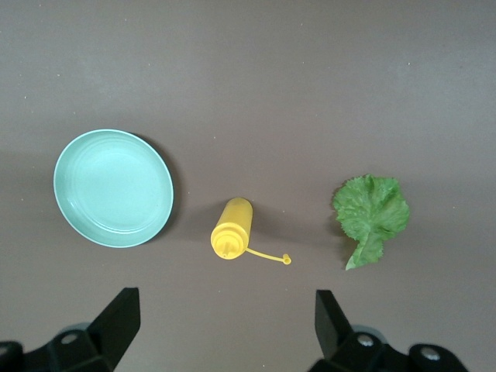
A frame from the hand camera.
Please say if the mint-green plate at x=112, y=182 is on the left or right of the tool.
Hmm, left.
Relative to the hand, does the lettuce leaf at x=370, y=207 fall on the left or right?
It's right for the lettuce leaf at x=370, y=207.
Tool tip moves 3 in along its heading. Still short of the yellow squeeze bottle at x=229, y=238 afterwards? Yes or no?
Yes
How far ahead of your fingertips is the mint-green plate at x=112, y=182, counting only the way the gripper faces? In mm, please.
The mint-green plate at x=112, y=182: 347 mm.
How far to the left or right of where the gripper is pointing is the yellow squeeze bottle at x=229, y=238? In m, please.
Roughly 0.011 m left.
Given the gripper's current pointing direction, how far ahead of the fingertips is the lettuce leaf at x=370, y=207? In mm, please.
Around 322 mm forward.
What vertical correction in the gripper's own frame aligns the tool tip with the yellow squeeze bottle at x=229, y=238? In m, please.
Move the gripper 0.024 m down.
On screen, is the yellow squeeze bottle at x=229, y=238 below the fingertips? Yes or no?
No.
